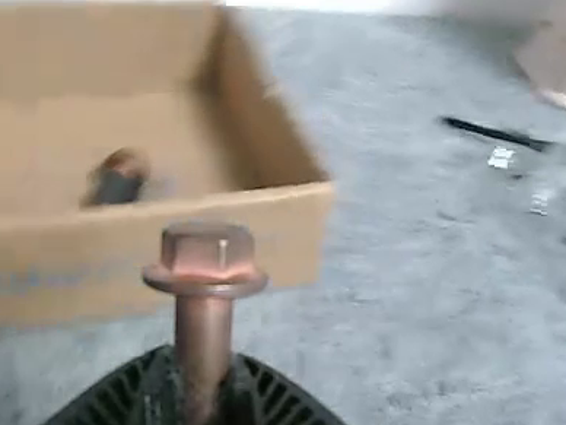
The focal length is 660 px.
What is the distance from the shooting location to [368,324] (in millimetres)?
257

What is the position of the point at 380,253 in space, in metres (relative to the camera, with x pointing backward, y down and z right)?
(-0.289, 0.018, 0.042)

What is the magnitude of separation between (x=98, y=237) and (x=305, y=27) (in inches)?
10.73

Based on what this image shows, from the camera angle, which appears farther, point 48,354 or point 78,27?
point 78,27

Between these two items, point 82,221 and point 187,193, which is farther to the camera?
point 187,193

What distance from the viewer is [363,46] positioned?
0.430m

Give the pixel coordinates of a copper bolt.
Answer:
(200, 275)

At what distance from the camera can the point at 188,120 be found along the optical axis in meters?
0.336

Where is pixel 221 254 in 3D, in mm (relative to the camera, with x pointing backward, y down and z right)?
(-110, 7, -10)

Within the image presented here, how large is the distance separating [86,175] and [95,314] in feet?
0.266

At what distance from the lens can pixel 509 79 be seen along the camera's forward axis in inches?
16.74

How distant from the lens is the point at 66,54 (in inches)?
12.53

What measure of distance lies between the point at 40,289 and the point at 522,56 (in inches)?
13.92

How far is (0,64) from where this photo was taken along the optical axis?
0.309 metres

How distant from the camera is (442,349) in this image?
0.253m

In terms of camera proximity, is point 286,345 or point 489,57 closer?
point 286,345

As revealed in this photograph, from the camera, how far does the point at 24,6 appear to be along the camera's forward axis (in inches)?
11.63

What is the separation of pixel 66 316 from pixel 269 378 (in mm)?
136
